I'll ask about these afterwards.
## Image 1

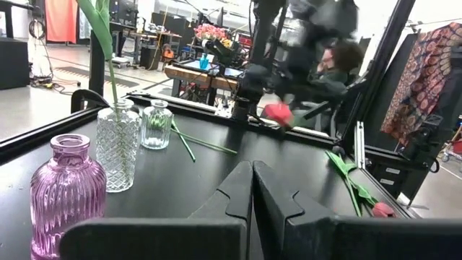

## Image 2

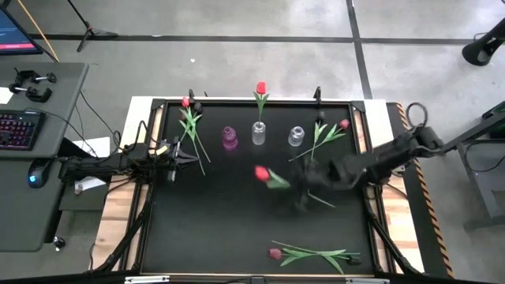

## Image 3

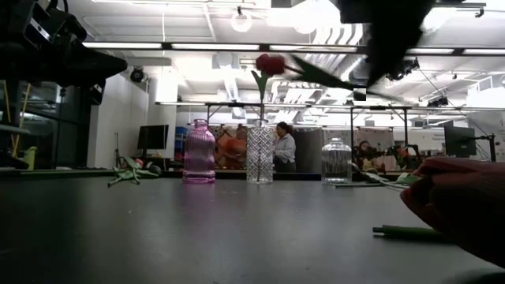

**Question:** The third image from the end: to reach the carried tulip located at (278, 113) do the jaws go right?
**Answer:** Yes

